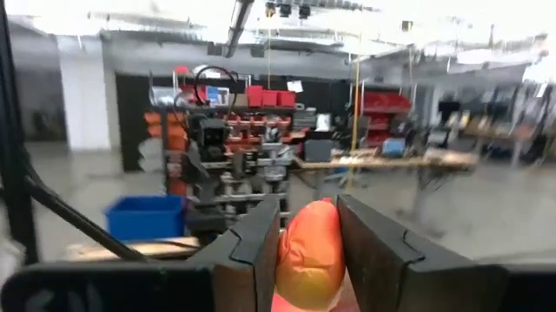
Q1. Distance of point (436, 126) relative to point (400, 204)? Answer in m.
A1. 2.28 m.

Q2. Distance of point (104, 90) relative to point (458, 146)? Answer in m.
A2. 6.34 m.

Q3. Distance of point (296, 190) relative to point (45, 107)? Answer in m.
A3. 4.44 m.

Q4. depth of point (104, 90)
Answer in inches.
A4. 187 in.

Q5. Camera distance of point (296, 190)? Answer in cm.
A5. 378 cm.

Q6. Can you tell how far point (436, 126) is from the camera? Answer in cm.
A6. 509 cm.

